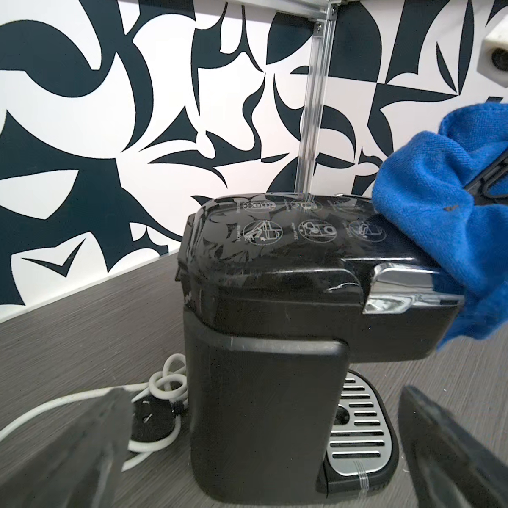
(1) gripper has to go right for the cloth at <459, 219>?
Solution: yes
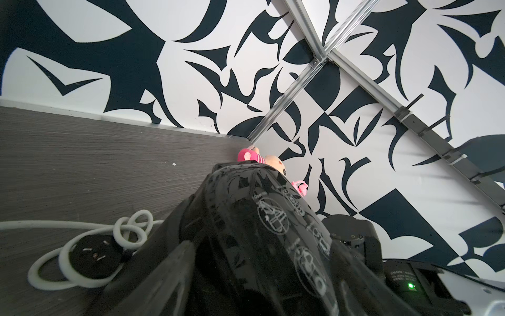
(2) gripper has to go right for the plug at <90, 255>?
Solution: no
